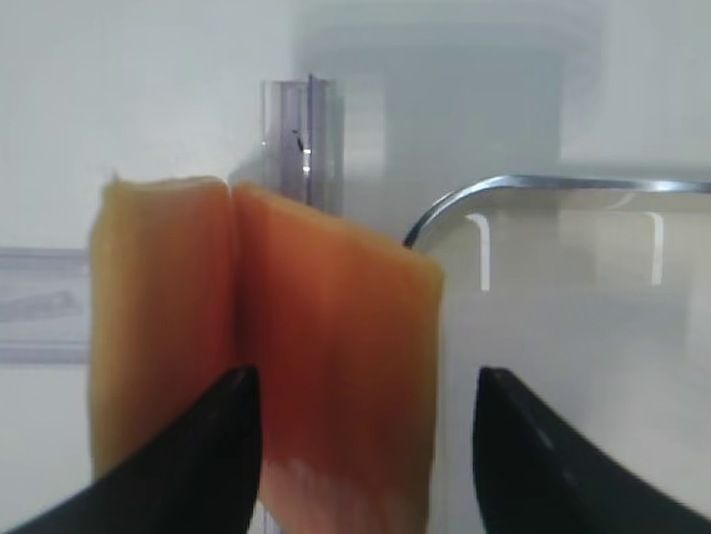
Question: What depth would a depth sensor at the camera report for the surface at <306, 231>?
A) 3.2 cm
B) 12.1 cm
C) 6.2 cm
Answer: B

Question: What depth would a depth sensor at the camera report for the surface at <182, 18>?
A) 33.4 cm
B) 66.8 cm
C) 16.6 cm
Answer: C

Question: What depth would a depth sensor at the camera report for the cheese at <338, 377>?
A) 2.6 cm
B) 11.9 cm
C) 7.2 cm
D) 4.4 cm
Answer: B

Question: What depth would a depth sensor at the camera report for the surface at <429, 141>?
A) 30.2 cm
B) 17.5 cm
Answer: B

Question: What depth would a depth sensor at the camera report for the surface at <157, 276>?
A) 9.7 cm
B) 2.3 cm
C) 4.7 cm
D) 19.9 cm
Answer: A

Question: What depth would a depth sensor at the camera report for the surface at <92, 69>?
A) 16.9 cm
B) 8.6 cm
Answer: A

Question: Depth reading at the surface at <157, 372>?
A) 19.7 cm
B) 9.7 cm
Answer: B

